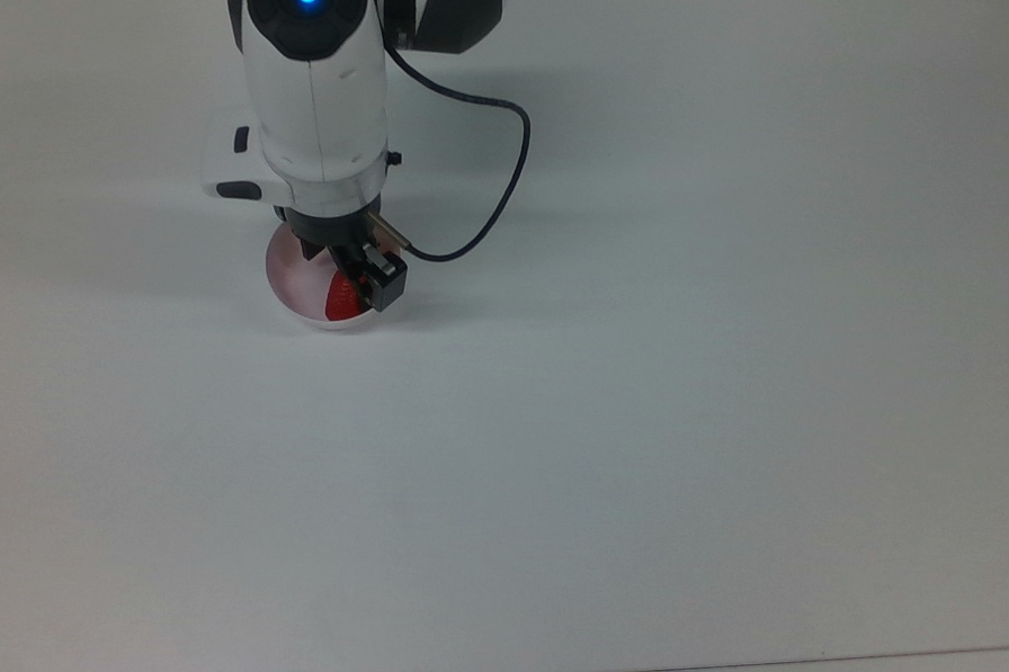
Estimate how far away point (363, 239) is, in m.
0.76
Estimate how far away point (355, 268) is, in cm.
81.1
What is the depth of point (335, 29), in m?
0.56
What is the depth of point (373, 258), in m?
0.77
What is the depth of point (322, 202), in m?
0.68
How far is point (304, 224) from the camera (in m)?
0.73
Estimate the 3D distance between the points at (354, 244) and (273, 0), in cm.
24.2
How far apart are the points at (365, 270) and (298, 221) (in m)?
0.09
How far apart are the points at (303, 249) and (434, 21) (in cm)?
28.4
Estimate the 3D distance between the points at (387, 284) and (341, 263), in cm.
4.5
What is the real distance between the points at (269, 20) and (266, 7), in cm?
0.9
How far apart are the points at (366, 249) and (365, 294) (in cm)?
5.6
